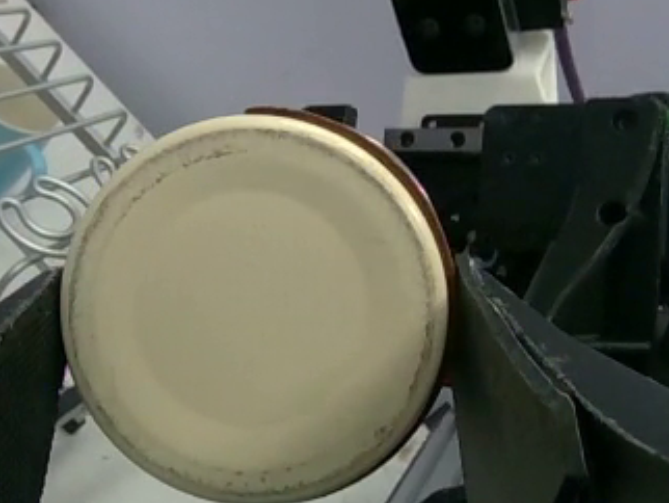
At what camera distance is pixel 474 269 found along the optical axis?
0.458 feet

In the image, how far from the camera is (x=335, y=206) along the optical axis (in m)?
0.130

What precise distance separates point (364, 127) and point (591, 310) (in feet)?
2.098

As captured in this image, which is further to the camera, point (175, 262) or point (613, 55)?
point (613, 55)

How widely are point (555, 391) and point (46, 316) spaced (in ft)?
0.257

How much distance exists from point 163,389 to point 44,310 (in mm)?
23

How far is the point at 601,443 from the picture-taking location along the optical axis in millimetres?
83

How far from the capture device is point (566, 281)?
0.229 metres

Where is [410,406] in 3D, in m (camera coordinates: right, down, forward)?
(0.012, 0.025, 0.133)

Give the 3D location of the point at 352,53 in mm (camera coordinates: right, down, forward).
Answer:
(18, -211, 851)

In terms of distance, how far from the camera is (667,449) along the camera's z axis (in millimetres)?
73

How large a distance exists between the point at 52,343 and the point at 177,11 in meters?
0.855

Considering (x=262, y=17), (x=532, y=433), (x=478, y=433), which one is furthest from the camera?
(x=262, y=17)

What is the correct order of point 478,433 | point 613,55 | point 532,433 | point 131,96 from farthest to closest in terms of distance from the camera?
1. point 131,96
2. point 613,55
3. point 478,433
4. point 532,433

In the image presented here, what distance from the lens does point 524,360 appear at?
10.5 cm

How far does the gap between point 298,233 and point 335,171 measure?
12 mm

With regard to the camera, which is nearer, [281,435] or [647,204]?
[281,435]

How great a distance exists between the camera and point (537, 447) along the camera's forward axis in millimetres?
94

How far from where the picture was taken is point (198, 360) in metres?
0.133

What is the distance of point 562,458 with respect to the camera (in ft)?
0.279

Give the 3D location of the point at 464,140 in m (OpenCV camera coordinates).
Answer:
(0.047, -0.040, 0.292)

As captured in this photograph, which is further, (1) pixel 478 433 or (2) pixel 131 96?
(2) pixel 131 96

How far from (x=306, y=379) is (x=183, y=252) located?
0.093 ft
